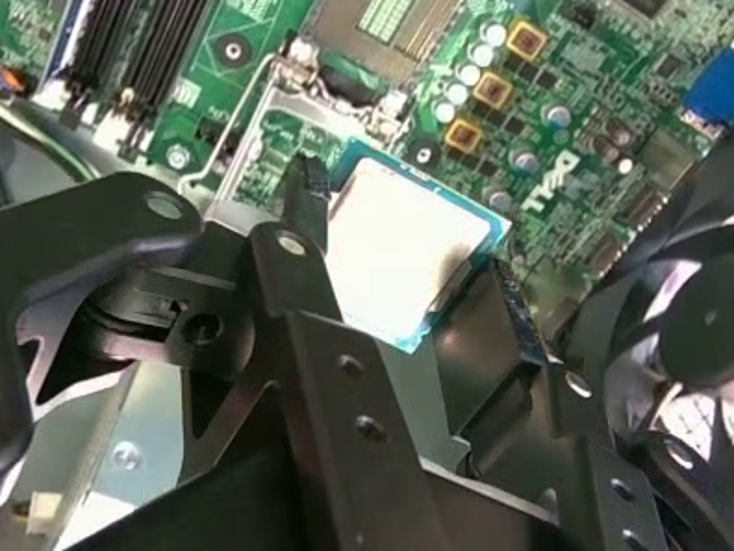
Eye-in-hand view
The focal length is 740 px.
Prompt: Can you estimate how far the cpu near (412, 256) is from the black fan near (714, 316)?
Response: distance from the black fan near (714, 316) to the cpu near (412, 256) is roughly 3.4 inches

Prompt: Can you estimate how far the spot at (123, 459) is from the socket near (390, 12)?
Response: distance from the socket near (390, 12) to the spot at (123, 459) is roughly 6.3 inches

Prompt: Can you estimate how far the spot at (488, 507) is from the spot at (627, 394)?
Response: distance from the spot at (627, 394) to the spot at (488, 507) is roughly 5.6 inches

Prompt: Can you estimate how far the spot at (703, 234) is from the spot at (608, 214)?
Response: distance from the spot at (608, 214) to the spot at (703, 234) is roughly 2.4 inches

